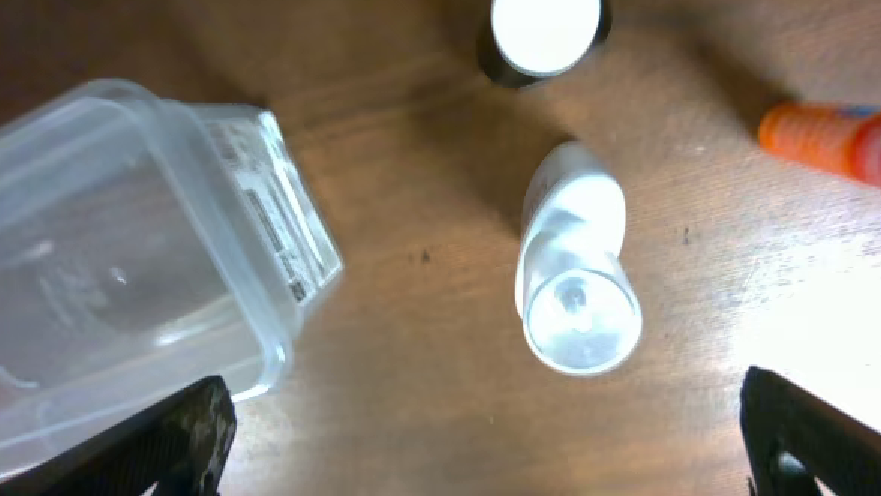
After turning the picture upside down, would the round cap seen at (547, 2) end up nearer the top edge than the orange tube?
Answer: no
Using clock directions with 12 straight ahead, is the orange tube nearer 3 o'clock or 9 o'clock for someone behind the camera facing the same way?
Answer: 3 o'clock
Which way would a fan aimed from the round cap seen at (547, 2) at the orange tube push the air, left or right as seen by the camera?
Answer: right
